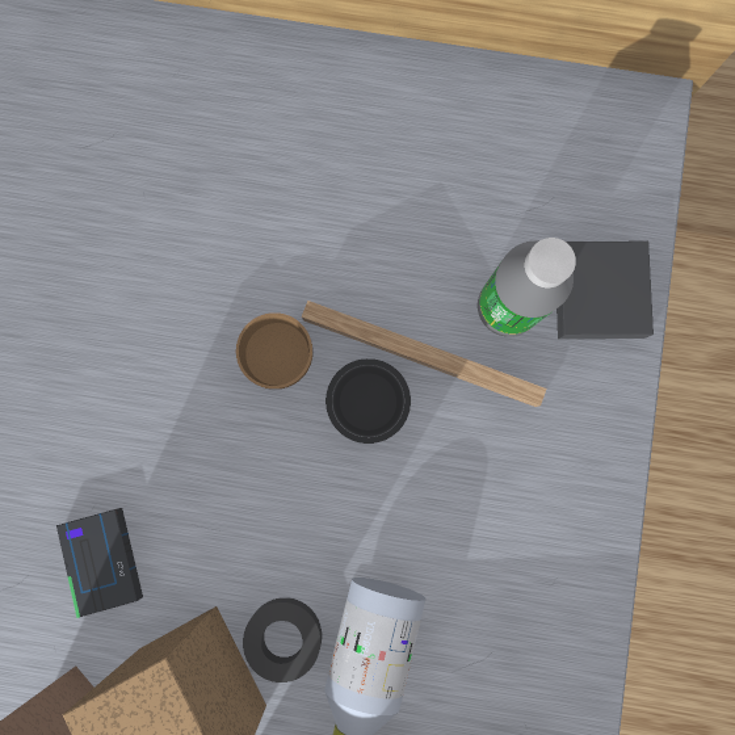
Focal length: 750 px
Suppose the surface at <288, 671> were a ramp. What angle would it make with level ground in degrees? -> 1°
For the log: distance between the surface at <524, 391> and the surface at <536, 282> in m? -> 0.136 metres
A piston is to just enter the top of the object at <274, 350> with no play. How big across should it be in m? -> 0.056 metres
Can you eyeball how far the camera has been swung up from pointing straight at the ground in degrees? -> 7°
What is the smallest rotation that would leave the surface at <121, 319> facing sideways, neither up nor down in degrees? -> 90°
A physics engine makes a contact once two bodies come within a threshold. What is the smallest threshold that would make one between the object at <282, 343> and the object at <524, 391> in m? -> 0.005 metres
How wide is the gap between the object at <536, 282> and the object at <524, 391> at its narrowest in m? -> 0.031 metres
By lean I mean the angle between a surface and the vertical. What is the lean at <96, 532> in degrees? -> 90°
